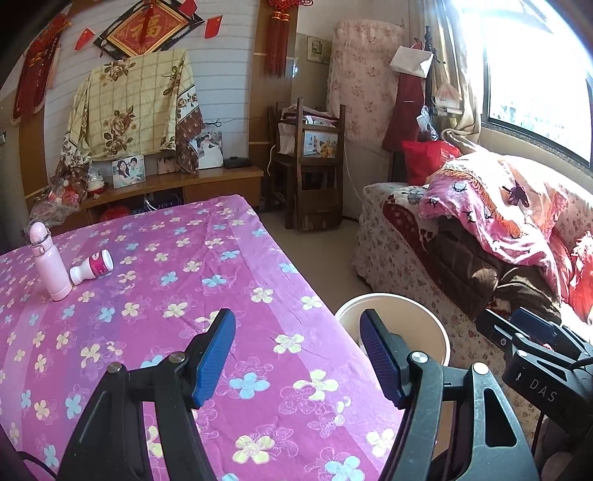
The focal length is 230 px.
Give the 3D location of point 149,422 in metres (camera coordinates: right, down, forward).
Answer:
(-0.164, 0.187, 0.160)

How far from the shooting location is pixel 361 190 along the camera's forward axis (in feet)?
5.370

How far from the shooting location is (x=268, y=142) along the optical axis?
1.646m

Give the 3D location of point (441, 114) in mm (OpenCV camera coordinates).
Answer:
(959, -921, 1055)

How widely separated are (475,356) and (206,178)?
1.620 meters

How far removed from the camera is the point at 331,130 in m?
1.366

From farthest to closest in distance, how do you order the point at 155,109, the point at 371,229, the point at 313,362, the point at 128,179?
1. the point at 128,179
2. the point at 155,109
3. the point at 371,229
4. the point at 313,362

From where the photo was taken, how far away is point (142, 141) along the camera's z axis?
44.97 inches

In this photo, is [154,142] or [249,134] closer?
[154,142]

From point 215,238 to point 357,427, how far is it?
482 mm

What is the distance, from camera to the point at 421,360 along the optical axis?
70mm

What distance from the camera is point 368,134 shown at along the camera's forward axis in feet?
4.763

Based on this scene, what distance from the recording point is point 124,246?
472 mm

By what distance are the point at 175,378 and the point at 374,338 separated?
0.274 feet

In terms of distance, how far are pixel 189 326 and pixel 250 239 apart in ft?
0.912

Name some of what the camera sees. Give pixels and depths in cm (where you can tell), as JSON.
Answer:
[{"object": "wooden chair", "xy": [311, 178], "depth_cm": 155.8}, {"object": "upright pink flask", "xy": [50, 263]}, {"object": "pink label", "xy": [96, 270]}, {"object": "purple flowered tablecloth", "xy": [167, 278], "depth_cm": 38.5}]

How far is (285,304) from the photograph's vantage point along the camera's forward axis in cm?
35.4

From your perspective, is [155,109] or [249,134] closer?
[155,109]
